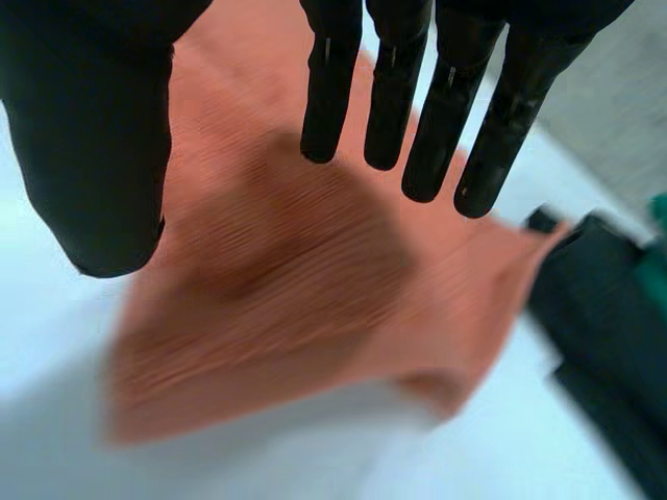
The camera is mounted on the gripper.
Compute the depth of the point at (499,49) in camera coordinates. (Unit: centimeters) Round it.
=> 61
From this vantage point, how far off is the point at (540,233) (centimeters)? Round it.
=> 34
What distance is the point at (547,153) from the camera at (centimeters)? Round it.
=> 56
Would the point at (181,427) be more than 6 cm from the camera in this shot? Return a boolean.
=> true
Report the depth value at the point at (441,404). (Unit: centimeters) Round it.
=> 21
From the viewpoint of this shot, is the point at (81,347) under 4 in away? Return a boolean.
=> false
